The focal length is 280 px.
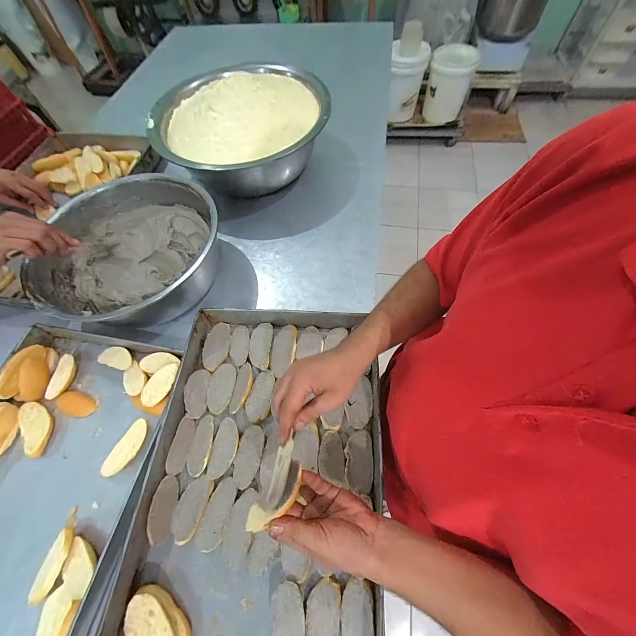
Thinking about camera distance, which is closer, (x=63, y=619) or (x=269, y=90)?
(x=63, y=619)

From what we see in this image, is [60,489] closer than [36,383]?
Yes

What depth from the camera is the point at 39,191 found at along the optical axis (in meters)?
0.796

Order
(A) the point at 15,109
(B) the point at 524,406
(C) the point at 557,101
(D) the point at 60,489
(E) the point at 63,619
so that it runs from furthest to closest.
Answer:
1. (C) the point at 557,101
2. (A) the point at 15,109
3. (D) the point at 60,489
4. (E) the point at 63,619
5. (B) the point at 524,406

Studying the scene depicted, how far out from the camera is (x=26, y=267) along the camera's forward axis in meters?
0.561

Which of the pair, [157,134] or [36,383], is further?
[157,134]

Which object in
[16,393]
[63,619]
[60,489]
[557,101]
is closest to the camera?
[63,619]

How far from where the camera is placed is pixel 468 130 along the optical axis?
6.484 ft

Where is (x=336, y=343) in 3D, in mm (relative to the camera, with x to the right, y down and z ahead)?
(38, 52, 571)

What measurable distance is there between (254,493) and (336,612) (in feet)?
0.625

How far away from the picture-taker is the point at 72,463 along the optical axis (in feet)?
1.671

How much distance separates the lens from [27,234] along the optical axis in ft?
1.590

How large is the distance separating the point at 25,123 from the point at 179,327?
194.0 cm

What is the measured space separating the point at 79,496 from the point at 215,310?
1.284 feet

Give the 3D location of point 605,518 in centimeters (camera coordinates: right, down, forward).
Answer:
(17.0, 11.8, 16.6)

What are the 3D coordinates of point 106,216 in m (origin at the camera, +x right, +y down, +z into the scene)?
(-0.517, -0.248, 0.685)

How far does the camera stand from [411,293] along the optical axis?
0.421 m

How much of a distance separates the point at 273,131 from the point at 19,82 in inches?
88.60

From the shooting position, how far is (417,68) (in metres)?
1.712

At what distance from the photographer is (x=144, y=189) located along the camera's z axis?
0.672m

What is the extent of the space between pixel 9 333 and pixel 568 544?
3.198 feet

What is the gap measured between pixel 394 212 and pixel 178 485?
174.9 cm

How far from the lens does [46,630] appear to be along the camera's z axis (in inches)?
15.50
